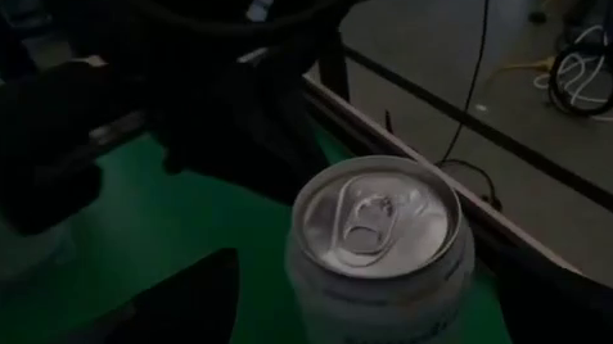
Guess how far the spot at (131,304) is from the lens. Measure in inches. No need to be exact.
3 in
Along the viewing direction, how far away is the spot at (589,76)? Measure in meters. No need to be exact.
1.87 m
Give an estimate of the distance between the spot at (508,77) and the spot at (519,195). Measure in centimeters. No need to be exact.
83 cm
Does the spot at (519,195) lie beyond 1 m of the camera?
Yes
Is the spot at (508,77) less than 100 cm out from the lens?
No
